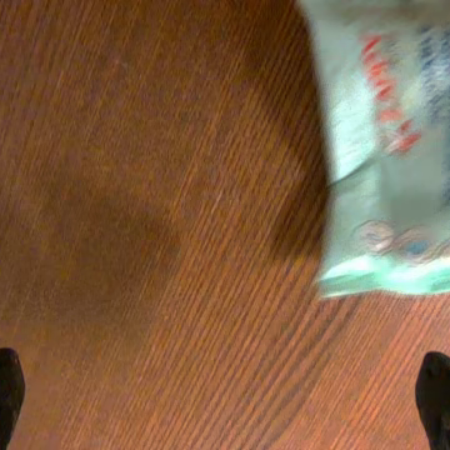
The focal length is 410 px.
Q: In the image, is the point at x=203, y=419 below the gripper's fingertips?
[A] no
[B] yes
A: B
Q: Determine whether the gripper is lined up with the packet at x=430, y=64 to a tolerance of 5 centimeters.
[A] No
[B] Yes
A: A
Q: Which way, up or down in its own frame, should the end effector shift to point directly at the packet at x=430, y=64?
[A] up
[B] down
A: A
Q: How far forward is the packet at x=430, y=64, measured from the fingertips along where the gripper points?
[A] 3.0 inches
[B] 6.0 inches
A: A
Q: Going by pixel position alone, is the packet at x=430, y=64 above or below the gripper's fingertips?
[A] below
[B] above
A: B
